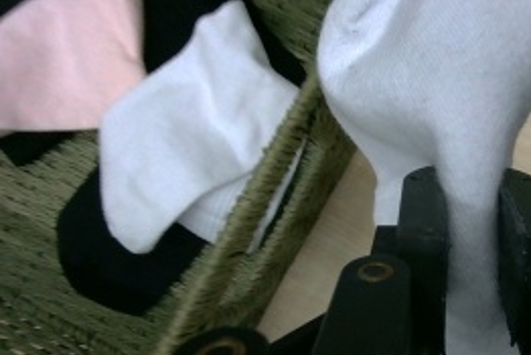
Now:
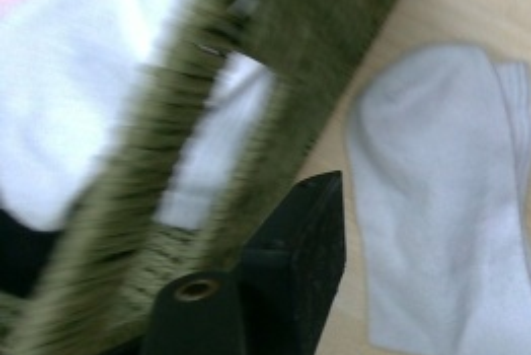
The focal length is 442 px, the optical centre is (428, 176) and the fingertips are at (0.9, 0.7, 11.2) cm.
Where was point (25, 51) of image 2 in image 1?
[134, 126]
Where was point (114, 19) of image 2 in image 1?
[195, 102]
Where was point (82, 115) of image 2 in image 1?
[175, 169]
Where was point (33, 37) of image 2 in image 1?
[140, 116]
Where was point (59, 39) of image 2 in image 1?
[159, 117]
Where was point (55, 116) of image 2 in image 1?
[155, 170]
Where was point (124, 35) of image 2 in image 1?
[202, 113]
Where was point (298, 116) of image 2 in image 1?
[328, 171]
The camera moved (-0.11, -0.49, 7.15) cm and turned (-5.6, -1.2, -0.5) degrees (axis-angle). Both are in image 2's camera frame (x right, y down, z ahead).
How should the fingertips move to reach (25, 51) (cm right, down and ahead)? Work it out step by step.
Same point in image 1: (134, 126)
Lens distortion: small
Corrected for the turn = (134, 126) rotated by (5.6, 1.2, 0.5) degrees = (143, 80)
Parallax in x = 143 - 25 = 118 px
Pixels from centre = 143 - 428 = -285 px
Depth = (focal length * move right - pixels from centre * move ahead) / parallax = (442 * (-0.11) - (-285) * 7.15) / 118 = (-48.62 - (-2037.75)) / 118 = 1989.13 / 118 = 16.9 cm
Right of the camera ≈ -15.6 cm
Down from the camera ≈ -4.8 cm
From the fingertips = (right, down, depth) - fingertips = (-15.6, -4.8, 16.9) - (0.9, 0.7, 11.2) = (-16.5, -5.5, 5.7) cm
If I closed now, would that point be between the fingertips? no
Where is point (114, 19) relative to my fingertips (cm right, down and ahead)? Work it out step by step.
Same point in image 1: (195, 102)
Lens distortion: small
Corrected for the turn = (195, 102) rotated by (5.6, 1.2, 0.5) degrees = (203, 56)
Parallax in x = 203 - 114 = 89 px
Pixels from centre = 203 - 428 = -225 px
Depth = (focal length * move right - pixels from centre * move ahead) / parallax = (442 * (-0.11) - (-225) * 7.15) / 89 = (-48.62 - (-1608.75)) / 89 = 1560.13 / 89 = 17.5 cm
Right of the camera ≈ -12.6 cm
Down from the camera ≈ -6.3 cm
From the fingertips = (right, down, depth) - fingertips = (-12.6, -6.3, 17.5) - (0.9, 0.7, 11.2) = (-13.5, -7.0, 6.3) cm
If I closed now, would that point be between the fingertips? no
